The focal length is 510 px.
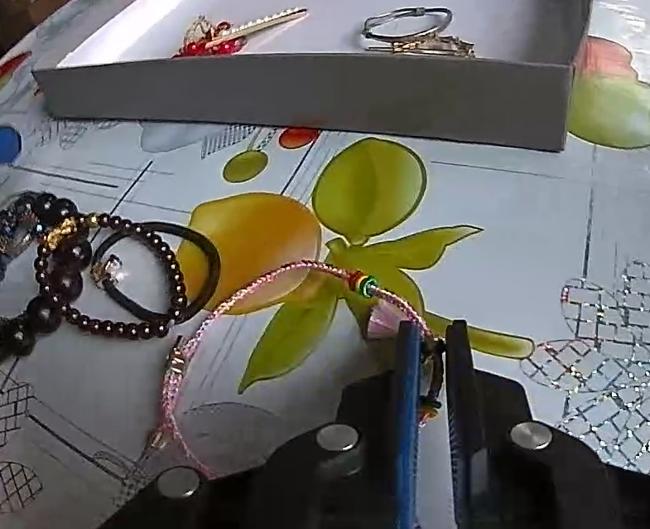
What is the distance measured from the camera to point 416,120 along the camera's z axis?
0.184 metres

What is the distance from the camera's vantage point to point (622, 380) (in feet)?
0.377

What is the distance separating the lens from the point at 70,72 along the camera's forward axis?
23.8cm

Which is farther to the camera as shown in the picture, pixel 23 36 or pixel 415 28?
pixel 23 36

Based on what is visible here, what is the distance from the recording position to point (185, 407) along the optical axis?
146mm

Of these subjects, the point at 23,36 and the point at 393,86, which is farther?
the point at 23,36

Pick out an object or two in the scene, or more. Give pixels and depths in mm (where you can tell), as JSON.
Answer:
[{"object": "pink cord bracelet", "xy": [236, 336]}, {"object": "silver bangle", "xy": [406, 21]}, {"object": "red beaded hairpin", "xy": [236, 37], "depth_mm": 268}, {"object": "grey tray", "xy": [302, 99], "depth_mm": 197}]

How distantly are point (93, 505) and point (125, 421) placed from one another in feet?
0.097

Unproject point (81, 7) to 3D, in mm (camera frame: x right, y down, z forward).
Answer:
(-277, -260, 455)

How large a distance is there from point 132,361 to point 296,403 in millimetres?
61

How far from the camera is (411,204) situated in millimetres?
172

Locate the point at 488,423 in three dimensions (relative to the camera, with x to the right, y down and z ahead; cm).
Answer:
(2.8, 2.9, 8.5)

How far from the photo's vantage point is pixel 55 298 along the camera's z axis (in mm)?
174

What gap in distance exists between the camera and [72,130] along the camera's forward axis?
0.902 feet

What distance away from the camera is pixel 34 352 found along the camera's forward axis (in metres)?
0.175

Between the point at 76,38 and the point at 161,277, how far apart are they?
209 millimetres

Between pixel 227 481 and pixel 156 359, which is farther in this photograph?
pixel 156 359

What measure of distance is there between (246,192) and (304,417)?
0.314 feet
